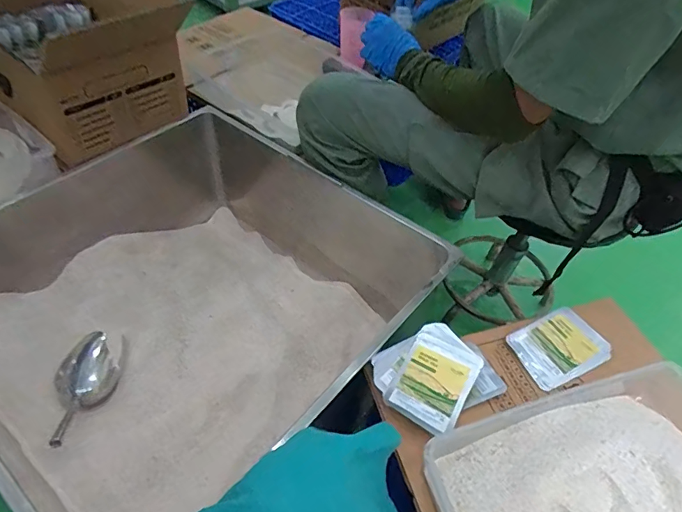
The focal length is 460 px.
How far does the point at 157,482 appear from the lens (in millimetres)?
725

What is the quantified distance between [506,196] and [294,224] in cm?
49.0

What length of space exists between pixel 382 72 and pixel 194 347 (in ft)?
2.104

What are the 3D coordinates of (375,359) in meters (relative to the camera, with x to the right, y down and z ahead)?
(0.046, 0.138, 0.609)

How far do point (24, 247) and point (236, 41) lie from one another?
72.0cm

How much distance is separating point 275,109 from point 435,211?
615 mm

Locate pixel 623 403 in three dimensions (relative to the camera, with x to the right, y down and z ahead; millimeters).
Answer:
(376, 196, 608)

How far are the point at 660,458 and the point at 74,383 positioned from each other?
0.869m

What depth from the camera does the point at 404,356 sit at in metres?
0.618

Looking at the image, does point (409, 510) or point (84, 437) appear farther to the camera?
point (84, 437)

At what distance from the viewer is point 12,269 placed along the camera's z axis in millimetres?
1065

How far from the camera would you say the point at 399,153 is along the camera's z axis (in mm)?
806

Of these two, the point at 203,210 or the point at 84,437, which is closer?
the point at 84,437

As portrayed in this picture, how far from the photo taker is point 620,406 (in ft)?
1.969

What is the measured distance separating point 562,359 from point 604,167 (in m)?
0.279

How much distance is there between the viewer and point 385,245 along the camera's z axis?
96.9cm

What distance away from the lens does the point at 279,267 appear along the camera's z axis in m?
1.086

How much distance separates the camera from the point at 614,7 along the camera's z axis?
443 mm

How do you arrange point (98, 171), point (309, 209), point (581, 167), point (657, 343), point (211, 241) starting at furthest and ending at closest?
point (657, 343) → point (211, 241) → point (309, 209) → point (98, 171) → point (581, 167)

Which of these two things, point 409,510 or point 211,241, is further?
point 211,241

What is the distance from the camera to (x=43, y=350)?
0.841 m

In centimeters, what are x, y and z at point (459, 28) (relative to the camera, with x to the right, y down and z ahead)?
(36.1, -69.4, 140.1)

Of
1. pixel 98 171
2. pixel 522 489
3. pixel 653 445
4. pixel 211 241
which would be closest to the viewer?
pixel 522 489
